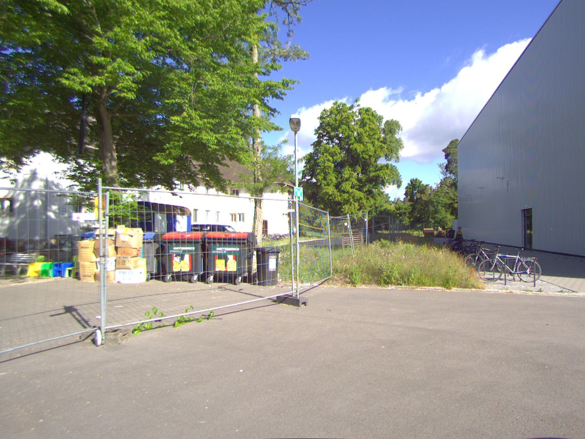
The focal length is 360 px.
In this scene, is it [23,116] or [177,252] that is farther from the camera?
[23,116]

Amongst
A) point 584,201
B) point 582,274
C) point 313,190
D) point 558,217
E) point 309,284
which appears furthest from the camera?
point 313,190

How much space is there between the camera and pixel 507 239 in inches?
1178

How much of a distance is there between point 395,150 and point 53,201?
5322 cm

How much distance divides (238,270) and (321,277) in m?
2.36

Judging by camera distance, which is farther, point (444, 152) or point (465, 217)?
point (444, 152)

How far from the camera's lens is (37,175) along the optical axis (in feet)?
80.9

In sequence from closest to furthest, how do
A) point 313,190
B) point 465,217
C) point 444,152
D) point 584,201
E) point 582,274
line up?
point 582,274 < point 584,201 < point 465,217 < point 313,190 < point 444,152

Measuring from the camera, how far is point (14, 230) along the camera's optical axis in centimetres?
2487

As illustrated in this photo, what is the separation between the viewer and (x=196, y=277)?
36.3 ft

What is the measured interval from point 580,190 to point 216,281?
19042 millimetres

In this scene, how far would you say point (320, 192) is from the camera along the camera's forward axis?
156 ft

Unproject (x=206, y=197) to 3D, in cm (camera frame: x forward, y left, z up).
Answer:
(4583, 1083, 263)

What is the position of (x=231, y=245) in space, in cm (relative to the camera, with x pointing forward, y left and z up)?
(1014, 168, -70)

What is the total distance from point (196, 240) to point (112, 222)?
4217mm

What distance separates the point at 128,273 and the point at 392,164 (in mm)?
60883

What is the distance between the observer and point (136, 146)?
1497 cm

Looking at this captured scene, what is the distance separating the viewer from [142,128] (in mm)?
14480

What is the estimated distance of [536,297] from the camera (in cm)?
764

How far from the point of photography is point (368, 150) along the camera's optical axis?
1798 inches

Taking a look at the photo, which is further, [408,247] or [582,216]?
[582,216]

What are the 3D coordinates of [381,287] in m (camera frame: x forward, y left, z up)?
(9.43, -2.36, -1.72)

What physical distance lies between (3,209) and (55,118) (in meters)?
17.2
